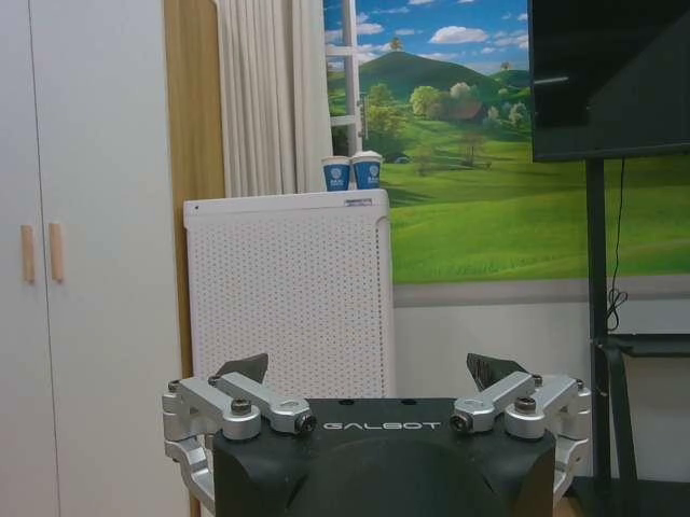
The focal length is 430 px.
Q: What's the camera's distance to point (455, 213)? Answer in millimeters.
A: About 1520mm.
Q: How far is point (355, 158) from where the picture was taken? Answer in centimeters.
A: I'd say 119cm.
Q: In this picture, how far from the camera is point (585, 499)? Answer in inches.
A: Looks like 53in.
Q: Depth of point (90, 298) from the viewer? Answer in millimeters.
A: About 1188mm from the camera.
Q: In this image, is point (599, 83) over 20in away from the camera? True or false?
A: True
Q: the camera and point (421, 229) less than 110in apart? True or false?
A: True
